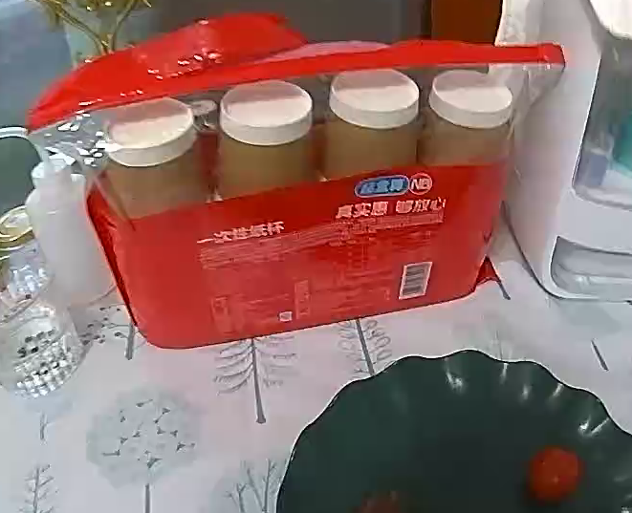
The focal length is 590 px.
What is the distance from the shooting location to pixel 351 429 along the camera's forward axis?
0.366m

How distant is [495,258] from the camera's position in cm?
52.4

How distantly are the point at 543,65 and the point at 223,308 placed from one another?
0.280m

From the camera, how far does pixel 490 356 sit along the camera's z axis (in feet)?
1.422

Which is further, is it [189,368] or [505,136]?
[189,368]

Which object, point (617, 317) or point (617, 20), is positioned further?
point (617, 317)

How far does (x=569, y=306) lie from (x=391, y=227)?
0.632 feet

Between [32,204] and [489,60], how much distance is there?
14.13 inches

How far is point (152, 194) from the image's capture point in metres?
0.338

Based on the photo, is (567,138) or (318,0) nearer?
(567,138)

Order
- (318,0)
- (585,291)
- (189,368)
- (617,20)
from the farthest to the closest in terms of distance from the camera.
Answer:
(318,0), (585,291), (189,368), (617,20)

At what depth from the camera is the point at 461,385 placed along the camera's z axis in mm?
390

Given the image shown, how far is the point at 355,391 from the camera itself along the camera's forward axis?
0.381 metres

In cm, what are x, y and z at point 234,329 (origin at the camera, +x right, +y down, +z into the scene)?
(-6.2, 5.4, 44.1)

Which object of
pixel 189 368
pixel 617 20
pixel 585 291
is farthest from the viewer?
pixel 585 291

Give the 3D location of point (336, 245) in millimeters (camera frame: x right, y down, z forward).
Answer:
(14, -7, 402)

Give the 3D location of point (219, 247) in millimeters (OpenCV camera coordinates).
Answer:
(-61, -7, 375)

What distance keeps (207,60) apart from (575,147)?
0.821 feet

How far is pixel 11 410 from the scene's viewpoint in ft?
1.351

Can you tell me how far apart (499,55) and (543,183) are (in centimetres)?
12.4

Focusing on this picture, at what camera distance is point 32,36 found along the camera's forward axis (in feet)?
1.590

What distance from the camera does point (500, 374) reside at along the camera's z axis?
1.283ft

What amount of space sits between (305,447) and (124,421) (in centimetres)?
14.3
